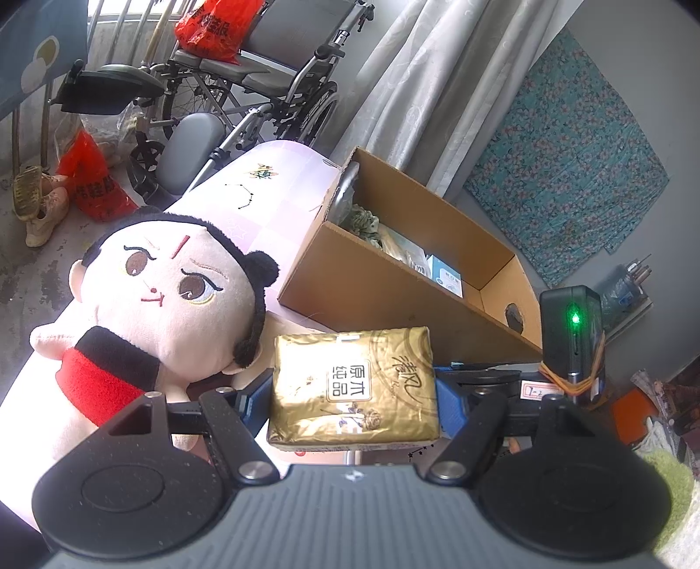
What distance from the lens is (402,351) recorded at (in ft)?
0.423

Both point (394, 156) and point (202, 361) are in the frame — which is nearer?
point (202, 361)

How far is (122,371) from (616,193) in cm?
227.1

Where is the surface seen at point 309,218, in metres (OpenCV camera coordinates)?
(-0.067, -0.127, 0.505)

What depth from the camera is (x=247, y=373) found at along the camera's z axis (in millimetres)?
239

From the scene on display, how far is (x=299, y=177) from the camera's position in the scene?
0.579 meters

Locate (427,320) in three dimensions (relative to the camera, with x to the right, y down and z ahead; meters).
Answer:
(0.083, 0.024, 0.352)

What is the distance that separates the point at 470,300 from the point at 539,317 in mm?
161

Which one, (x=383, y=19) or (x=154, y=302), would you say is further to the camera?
(x=383, y=19)

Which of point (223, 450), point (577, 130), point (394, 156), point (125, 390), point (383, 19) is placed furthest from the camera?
point (577, 130)

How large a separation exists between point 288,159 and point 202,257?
0.478 meters

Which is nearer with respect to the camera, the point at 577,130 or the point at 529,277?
the point at 577,130

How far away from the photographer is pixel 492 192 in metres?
1.610

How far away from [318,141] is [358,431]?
1382 millimetres

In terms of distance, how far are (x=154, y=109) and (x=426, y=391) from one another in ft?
4.171

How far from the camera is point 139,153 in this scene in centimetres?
94.8

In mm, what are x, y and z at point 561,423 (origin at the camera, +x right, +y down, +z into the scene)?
(62, 37, 77)

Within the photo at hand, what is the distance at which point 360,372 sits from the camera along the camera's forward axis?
0.416 feet

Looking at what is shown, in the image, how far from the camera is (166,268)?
19.1 cm

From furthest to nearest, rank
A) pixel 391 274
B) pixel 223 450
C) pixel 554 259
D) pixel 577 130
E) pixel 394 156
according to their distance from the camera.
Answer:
1. pixel 554 259
2. pixel 577 130
3. pixel 394 156
4. pixel 391 274
5. pixel 223 450

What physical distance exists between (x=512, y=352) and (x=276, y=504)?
1.274ft

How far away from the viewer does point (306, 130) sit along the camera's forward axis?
3.575 ft

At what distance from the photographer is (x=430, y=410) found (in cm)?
11.7
